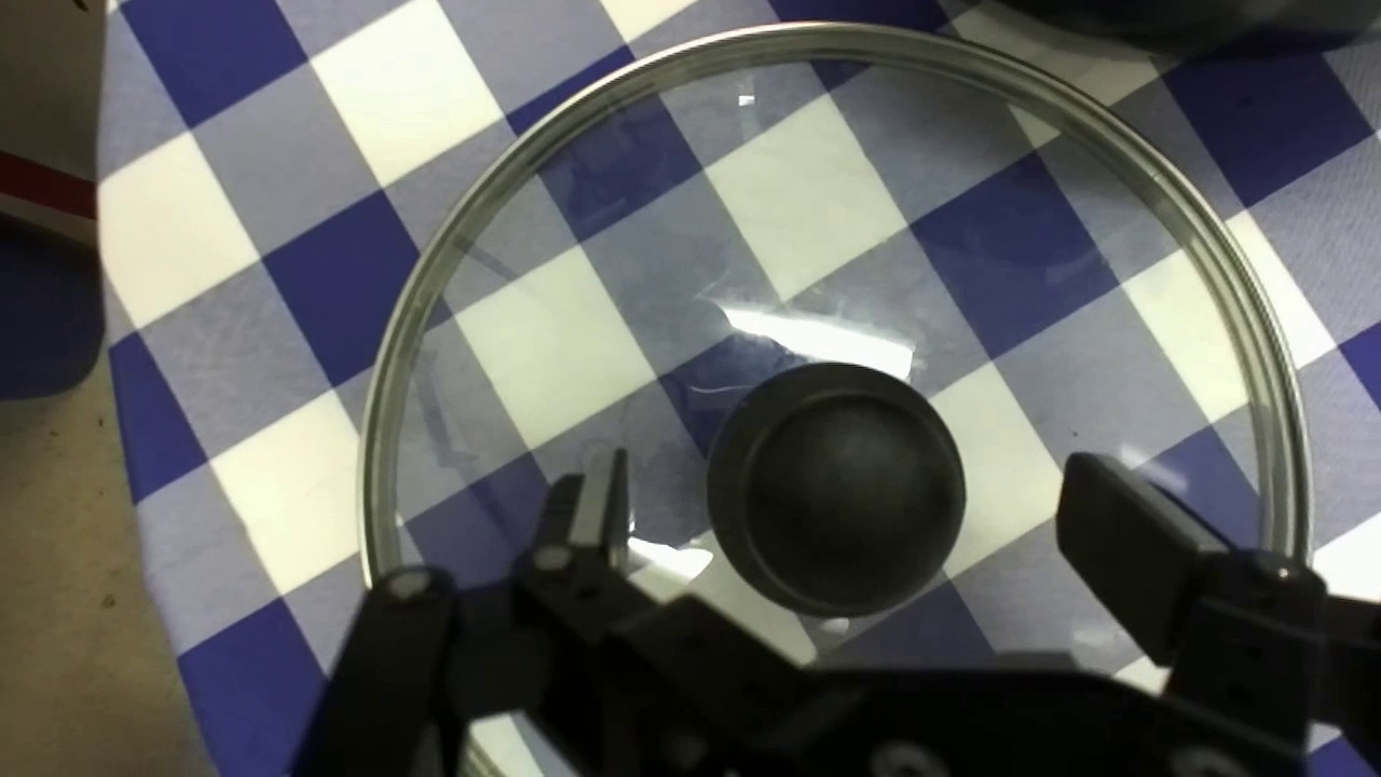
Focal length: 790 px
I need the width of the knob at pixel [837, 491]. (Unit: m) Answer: About 0.057 m
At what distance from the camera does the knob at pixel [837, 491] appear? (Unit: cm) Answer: About 16.4 cm
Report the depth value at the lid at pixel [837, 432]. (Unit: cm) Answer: About 16.5 cm
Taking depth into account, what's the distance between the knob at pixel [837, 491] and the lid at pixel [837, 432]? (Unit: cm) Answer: About 1.2 cm
